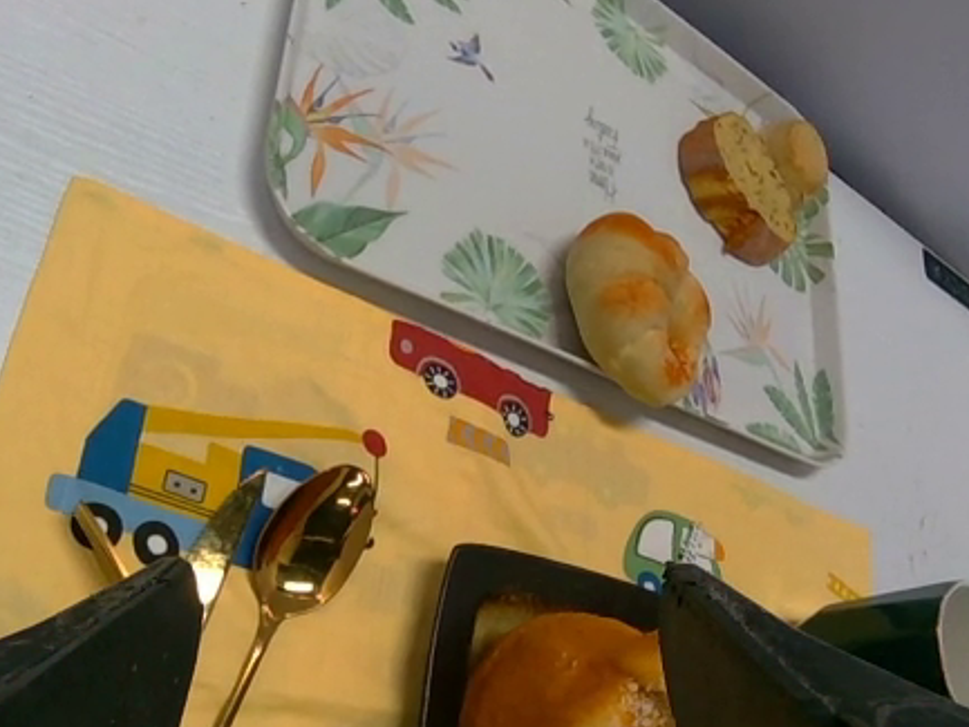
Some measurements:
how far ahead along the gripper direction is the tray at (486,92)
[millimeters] 401
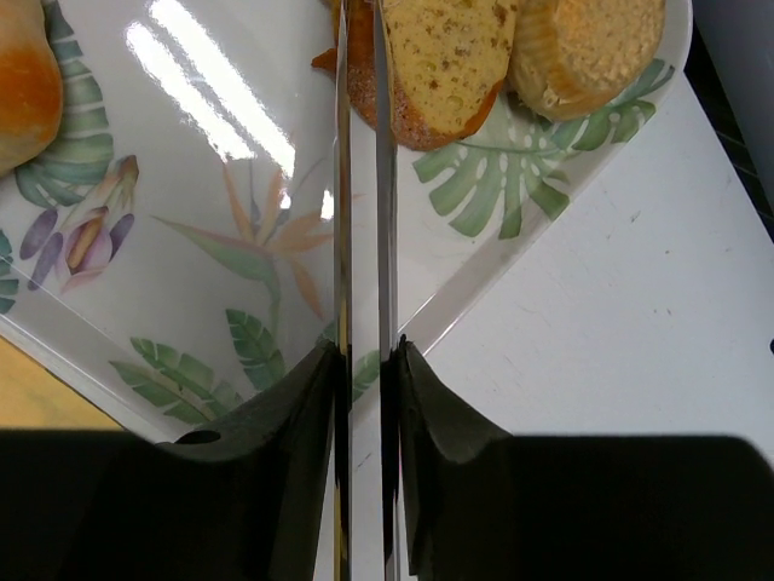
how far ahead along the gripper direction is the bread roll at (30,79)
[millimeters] 63
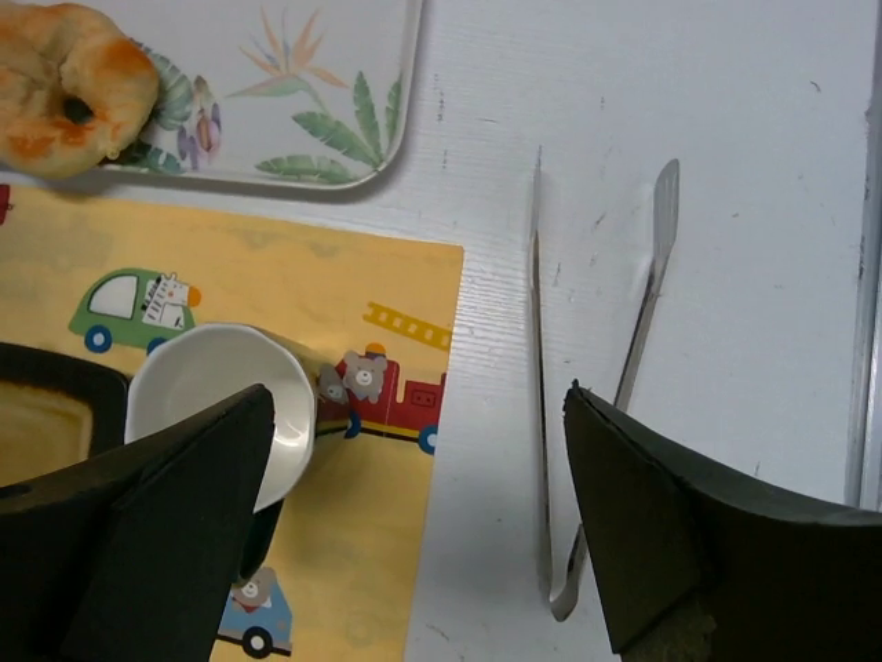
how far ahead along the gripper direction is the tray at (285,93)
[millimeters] 264
